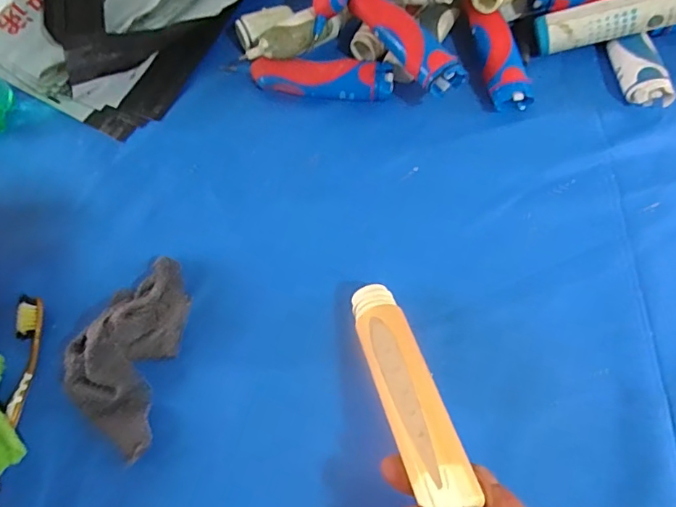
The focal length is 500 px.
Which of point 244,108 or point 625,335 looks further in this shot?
point 244,108

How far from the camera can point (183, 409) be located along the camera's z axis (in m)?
0.355

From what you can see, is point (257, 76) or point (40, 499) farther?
point (257, 76)

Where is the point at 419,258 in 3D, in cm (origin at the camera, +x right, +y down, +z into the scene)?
(6.5, 0.4, 40.1)

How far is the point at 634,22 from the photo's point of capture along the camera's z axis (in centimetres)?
43.5

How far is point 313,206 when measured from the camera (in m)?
0.421

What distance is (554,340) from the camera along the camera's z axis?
0.368 meters

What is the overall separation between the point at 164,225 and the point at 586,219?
0.344 m

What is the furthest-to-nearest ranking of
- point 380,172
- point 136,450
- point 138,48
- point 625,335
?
1. point 138,48
2. point 380,172
3. point 625,335
4. point 136,450

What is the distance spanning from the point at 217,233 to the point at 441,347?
7.86 inches

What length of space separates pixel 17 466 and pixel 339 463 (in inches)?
8.45

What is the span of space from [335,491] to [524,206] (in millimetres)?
265

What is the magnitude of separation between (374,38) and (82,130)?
0.276 metres

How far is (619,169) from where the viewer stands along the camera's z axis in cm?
42.1

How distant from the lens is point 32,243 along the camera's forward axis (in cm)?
40.5

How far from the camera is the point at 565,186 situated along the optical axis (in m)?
0.419

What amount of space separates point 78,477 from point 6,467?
46mm

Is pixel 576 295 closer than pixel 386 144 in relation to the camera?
Yes

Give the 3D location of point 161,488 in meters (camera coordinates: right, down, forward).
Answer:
(-0.118, 0.158, 0.335)

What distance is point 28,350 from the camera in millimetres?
363

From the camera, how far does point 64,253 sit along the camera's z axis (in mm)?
400

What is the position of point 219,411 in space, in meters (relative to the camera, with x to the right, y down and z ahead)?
(-0.085, 0.114, 0.358)

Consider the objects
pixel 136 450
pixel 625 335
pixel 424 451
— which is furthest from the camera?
pixel 625 335
